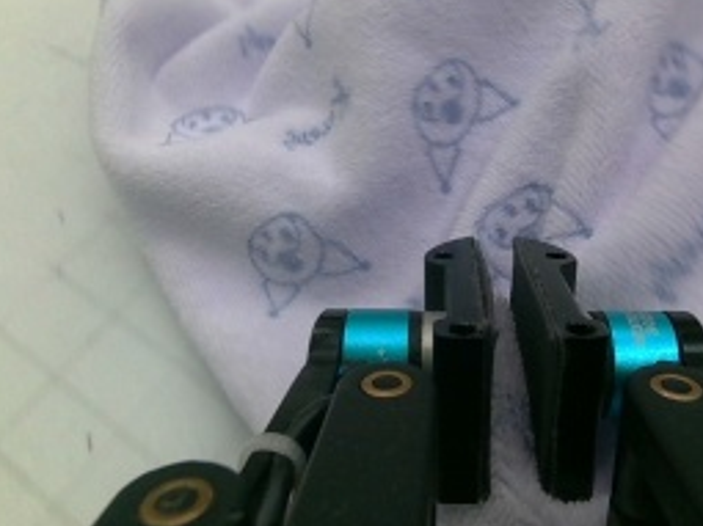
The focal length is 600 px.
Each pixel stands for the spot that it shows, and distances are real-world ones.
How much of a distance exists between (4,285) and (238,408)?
0.283ft

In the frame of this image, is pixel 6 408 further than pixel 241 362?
Yes

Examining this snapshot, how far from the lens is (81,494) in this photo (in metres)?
0.143

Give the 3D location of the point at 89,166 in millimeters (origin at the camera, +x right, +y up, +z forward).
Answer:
(-76, 29, 188)

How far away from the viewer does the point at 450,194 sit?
13.9cm

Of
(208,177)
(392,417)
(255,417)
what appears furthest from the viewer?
(208,177)

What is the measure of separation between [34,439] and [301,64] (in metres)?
0.111

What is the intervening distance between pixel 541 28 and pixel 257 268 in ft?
0.302

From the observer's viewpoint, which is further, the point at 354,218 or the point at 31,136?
the point at 31,136

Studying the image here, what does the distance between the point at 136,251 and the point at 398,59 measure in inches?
3.44

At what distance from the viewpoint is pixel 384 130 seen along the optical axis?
139 mm

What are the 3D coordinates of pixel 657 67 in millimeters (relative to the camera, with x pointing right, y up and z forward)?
(74, 48, 136)

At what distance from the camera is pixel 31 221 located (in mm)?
182

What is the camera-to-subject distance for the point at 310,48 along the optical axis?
0.511ft

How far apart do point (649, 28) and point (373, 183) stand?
7.7 cm

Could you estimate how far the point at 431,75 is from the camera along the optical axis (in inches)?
5.66

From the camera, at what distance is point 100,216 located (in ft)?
0.587

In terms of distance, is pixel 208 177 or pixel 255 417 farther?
pixel 208 177

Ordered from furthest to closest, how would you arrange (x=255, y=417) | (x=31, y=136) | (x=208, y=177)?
(x=31, y=136) > (x=208, y=177) > (x=255, y=417)

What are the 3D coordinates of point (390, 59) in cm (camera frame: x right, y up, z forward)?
(1.0, 4.9, 14.4)

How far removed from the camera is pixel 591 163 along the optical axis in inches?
5.01

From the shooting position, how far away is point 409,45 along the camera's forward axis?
0.474 feet

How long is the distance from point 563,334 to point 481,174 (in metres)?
0.068
